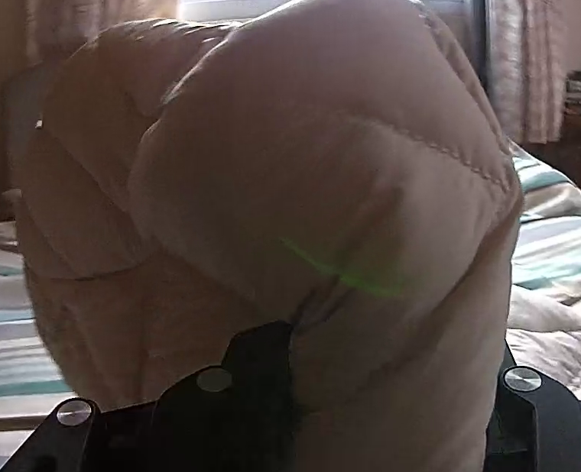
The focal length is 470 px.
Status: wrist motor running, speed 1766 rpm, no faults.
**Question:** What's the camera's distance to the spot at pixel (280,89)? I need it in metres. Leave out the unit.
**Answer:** 0.079

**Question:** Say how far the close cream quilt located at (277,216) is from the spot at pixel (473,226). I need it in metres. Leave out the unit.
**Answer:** 0.034

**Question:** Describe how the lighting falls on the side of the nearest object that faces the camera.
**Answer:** The side facing the camera is dim and shadowed, with brighter light coming from behind.

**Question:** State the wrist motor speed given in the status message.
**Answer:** 1766 rpm

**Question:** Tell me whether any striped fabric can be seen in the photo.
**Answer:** Yes, there is striped fabric in view.

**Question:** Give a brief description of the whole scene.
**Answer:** A puffy, stitched beige-brown fabric item fills most of the view, with dark gripper parts at the bottom edge. Behind it are white and blue-green striped bedding, curtains and what looks like a window.

